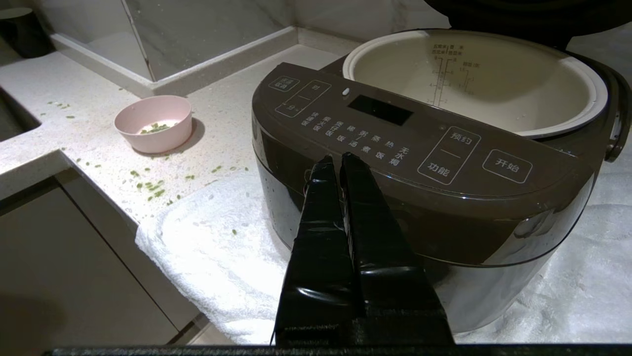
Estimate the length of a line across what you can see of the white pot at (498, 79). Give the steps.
Actual size ≈ 22.8 cm
Opposite edges: (375, 39), (599, 112)
Size in pixels = √((599 - 375)² + (112 - 39)²) = 236 px
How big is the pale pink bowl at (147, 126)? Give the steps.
Actual size ≈ 12.1 cm
Opposite edges: (119, 132), (191, 117)
Size in pixels = √((191 - 119)² + (132 - 117)²) = 74 px
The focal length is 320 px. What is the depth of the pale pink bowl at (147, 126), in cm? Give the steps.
Distance from the camera = focal length × actual size / size in pixels = 320 × 12.1 / 74 = 52.3 cm
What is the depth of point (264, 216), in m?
0.39
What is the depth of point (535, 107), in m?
0.37
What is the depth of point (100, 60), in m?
0.68
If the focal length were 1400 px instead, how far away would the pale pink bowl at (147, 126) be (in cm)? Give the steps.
Distance from the camera = focal length × actual size / size in pixels = 1400 × 12.1 / 74 = 228.9 cm
